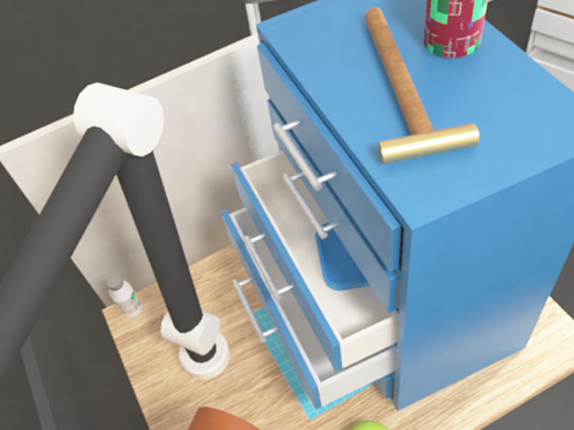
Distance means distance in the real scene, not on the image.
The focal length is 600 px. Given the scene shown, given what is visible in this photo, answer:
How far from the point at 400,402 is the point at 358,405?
0.08 m

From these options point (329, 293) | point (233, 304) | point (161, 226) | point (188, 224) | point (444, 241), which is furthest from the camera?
point (188, 224)

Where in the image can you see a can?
[455, 9]

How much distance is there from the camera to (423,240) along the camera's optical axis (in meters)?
0.67

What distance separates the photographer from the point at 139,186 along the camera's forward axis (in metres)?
0.79

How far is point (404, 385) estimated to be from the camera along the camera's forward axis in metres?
0.99

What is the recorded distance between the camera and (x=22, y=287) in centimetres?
68.2

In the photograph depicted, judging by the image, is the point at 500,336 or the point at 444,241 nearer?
the point at 444,241

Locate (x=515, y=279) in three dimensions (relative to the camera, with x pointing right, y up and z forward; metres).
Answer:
(0.325, -0.093, 0.865)

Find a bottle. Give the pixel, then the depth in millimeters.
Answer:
(124, 296), 1205 millimeters

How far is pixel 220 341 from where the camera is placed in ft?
3.83

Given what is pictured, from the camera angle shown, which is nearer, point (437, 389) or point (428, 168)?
point (428, 168)

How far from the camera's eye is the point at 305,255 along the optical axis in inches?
40.49

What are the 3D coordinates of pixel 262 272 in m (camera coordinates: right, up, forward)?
(-0.039, -0.092, 0.961)

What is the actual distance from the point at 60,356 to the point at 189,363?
0.882 feet

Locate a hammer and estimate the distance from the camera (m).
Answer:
(411,106), 0.728 m

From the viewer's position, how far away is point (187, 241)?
1454 millimetres

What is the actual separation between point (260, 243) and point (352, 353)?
1.233ft

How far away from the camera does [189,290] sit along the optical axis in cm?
98.3

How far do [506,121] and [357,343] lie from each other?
0.36 m
